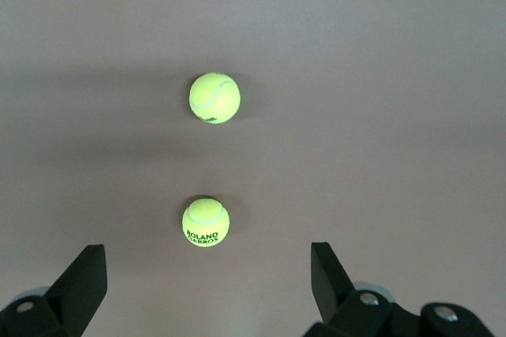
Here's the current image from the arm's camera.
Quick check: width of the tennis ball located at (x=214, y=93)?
I'd put it at 2.6 in.
